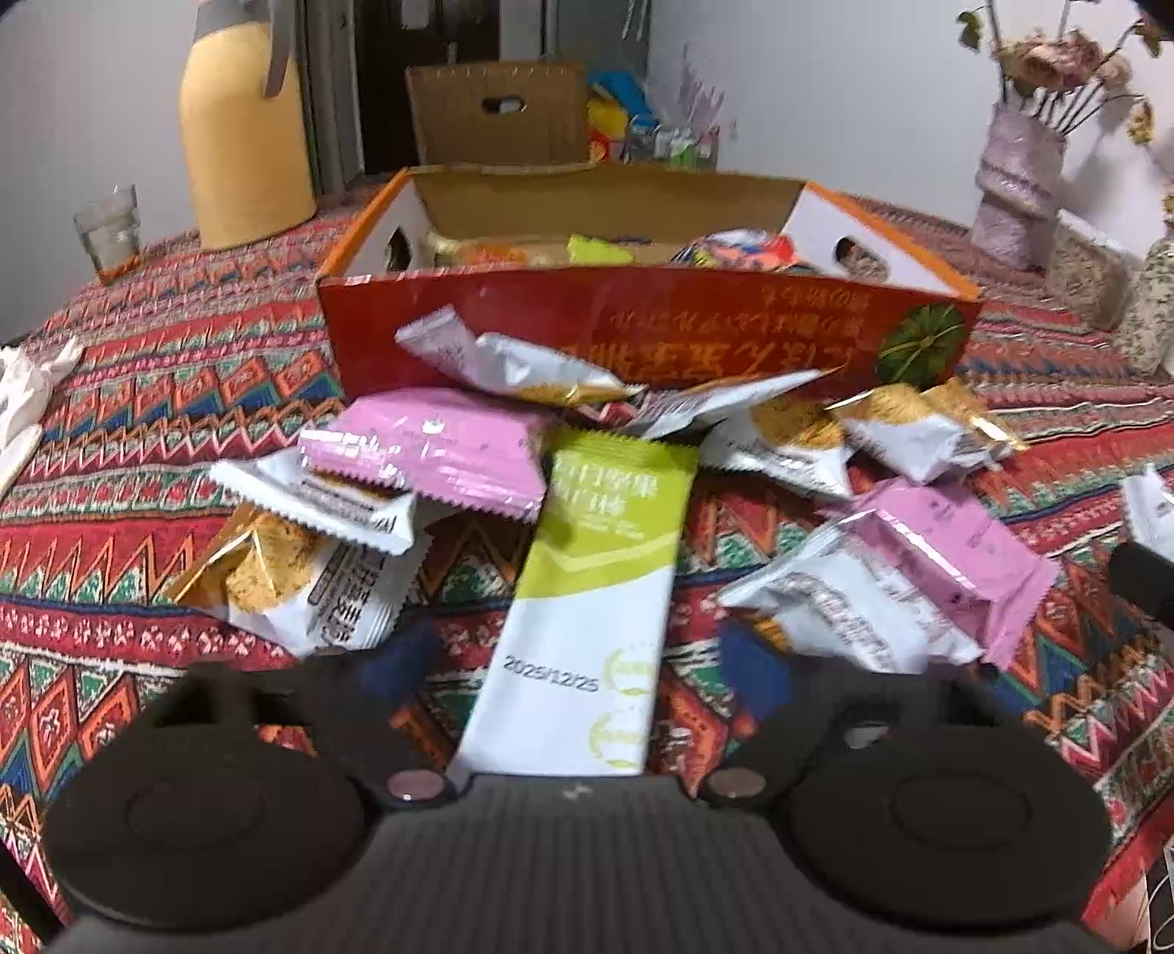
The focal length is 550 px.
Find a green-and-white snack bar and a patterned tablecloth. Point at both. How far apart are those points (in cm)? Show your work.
Green-and-white snack bar: at (595, 587), depth ≈ 15.2 cm
Patterned tablecloth: at (147, 411), depth ≈ 24.4 cm
Difference in the image plane ≈ 26.5 cm
Depth difference = 24.4 − 15.2 = 9.2 cm
Straight-line distance = √(difference in the image plane² + depth difference²) = √(26.5² + 9.2²) = 28.1 cm
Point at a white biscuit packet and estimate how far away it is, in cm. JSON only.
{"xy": [309, 580], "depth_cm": 14.9}
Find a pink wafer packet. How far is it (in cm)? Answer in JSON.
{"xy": [434, 448], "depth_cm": 15.4}
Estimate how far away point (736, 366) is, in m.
0.239
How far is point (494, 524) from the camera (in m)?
0.194
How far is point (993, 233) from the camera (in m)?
0.557
